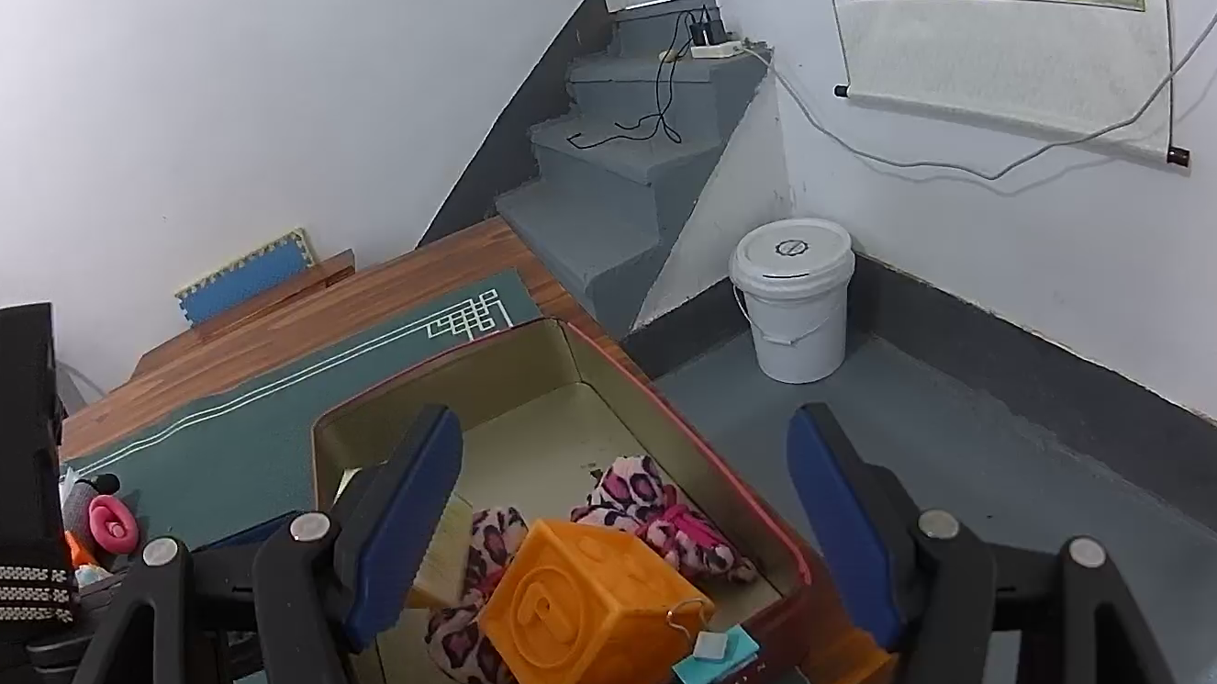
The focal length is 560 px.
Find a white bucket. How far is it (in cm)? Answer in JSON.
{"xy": [793, 304], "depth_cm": 128.3}
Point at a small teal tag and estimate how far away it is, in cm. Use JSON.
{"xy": [715, 653], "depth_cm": 13.5}
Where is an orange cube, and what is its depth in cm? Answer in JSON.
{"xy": [589, 625], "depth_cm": 15.1}
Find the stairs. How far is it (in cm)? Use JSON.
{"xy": [635, 180], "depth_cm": 144.0}
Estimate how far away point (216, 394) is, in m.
0.488
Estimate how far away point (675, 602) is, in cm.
15.7
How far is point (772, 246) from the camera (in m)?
1.392
